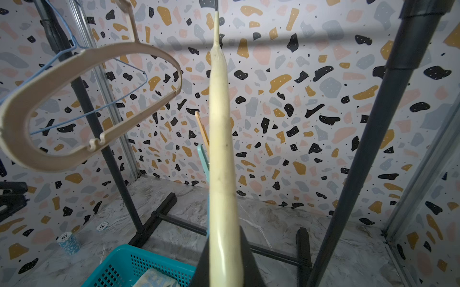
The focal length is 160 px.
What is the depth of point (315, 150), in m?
0.553
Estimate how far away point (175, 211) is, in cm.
71.1
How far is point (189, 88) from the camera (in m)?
0.635
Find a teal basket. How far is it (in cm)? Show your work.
Location: (128, 261)
Opposite edges: (98, 265), (190, 265)
Size in pixels = 190 - 98 = 92 px
Real size ≈ 25.3 cm
Distance from the camera = focal length * real size / size in pixels = 160 * 25.3 / 92 = 44.0 cm
